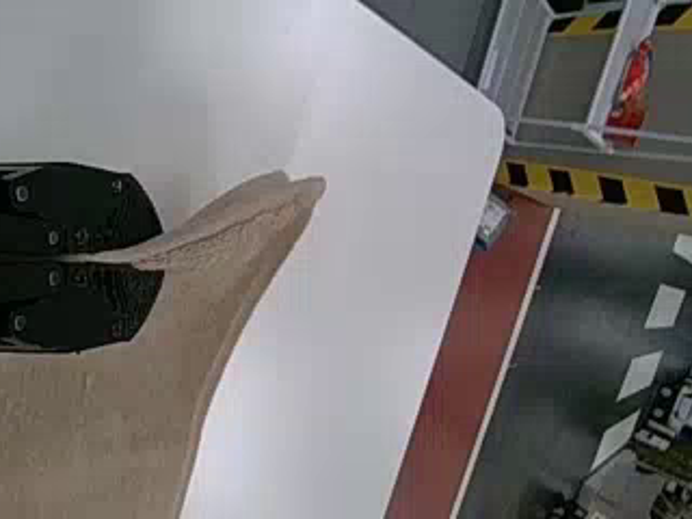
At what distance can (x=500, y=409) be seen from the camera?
320.4 cm

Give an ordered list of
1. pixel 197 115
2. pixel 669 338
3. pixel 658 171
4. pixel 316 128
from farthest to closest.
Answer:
pixel 669 338
pixel 658 171
pixel 316 128
pixel 197 115

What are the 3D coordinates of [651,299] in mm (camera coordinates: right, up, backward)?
(3496, -457, -5526)

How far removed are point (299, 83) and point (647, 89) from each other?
73.71 inches

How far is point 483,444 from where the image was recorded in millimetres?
3190

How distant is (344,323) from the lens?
1.343ft

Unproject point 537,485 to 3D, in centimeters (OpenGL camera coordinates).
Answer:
(174.2, -206.7, -436.0)

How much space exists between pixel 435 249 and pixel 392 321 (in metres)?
0.084

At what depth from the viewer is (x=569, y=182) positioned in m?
1.898

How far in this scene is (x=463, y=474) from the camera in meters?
3.114

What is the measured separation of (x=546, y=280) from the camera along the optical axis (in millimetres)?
3135

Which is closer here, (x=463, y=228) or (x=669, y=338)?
(x=463, y=228)

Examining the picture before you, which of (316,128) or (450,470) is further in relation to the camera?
(450,470)

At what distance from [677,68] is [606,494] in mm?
6143

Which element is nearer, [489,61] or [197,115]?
[197,115]

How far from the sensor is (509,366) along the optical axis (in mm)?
3121

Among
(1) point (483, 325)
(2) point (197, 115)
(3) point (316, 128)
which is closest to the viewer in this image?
(2) point (197, 115)

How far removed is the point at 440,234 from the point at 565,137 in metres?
1.634

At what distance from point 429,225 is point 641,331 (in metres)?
6.193

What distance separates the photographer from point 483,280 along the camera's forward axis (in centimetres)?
252.8

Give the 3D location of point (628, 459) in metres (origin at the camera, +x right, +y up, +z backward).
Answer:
(4.113, -2.926, -7.033)

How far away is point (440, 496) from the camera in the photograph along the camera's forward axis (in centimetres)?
298.2

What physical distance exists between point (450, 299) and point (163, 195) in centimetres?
34.3
